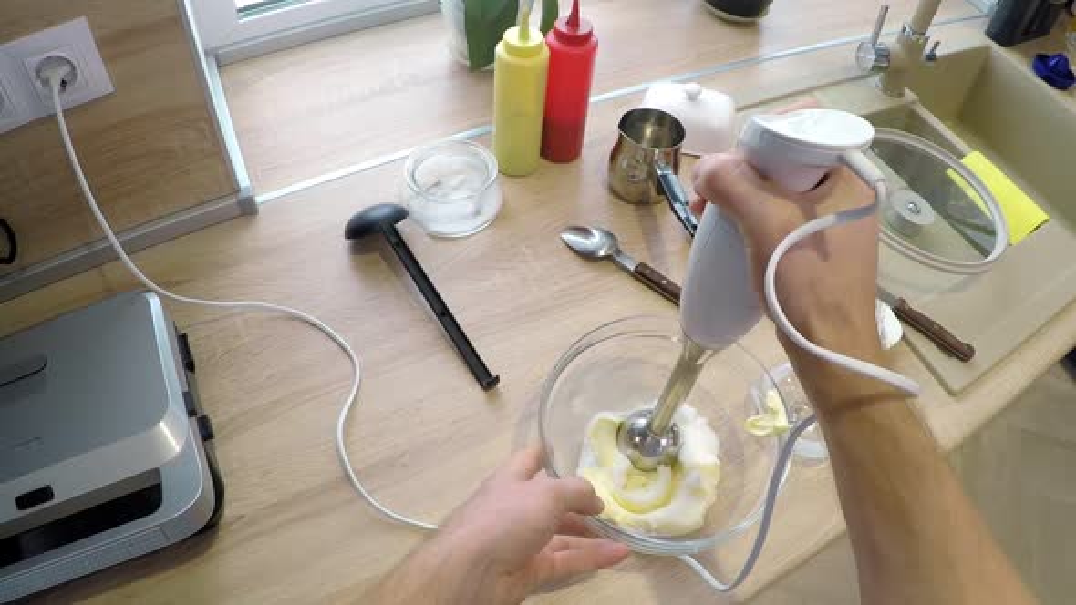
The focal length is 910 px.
* **the glass mixing bowl at 637,385 z-depth:** 86 cm
* **closer to viewer the black ladle at 420,279 vs point 424,97:** the black ladle at 420,279
* **the yellow squeeze bottle at 518,97 depth from viewpoint:** 93 cm
* **point 33,474 z-depth:** 69 cm
* **point 269,221 distance to camera:** 94 cm
* **point 569,217 depth from viewpoint:** 96 cm
